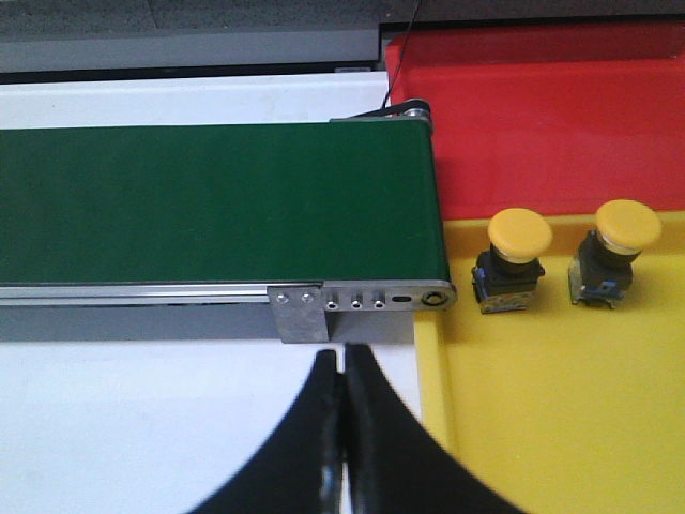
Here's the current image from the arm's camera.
the point at 396,454 depth (from camera) (centimeters) = 7.3
the point at 466,115 distance from lens (centimeters) = 51.3
the point at 219,40 distance from lens (centimeters) = 54.3
estimated depth of the point at 606,103 (centimeters) = 51.4
distance from camera to the point at 633,425 (centimeters) = 32.1
depth reading for the point at 571,170 (centimeters) = 45.9
